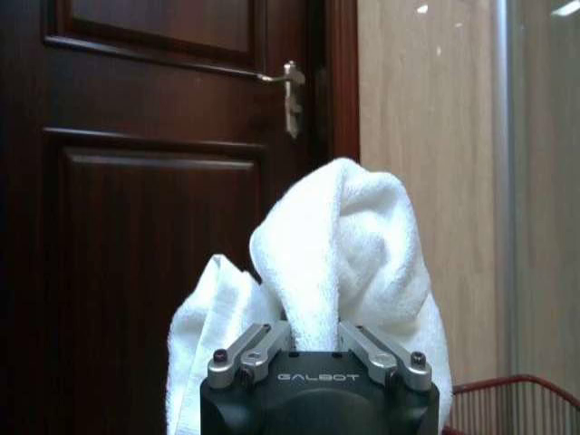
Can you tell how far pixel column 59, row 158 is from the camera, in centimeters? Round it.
The z-distance from the camera to pixel column 59, row 158 is 59 cm.
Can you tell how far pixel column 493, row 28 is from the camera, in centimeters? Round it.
The z-distance from the camera to pixel column 493, row 28 is 91 cm.
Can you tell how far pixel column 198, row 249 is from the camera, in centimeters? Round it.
The z-distance from the camera to pixel column 198, row 249 is 69 cm.
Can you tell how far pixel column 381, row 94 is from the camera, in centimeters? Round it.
The z-distance from the camera to pixel column 381, row 94 is 76 cm.
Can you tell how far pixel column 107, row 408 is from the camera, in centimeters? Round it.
The z-distance from the camera to pixel column 107, row 408 is 63 cm.
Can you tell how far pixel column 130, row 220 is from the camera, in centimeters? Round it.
The z-distance from the camera to pixel column 130, row 220 is 64 cm.
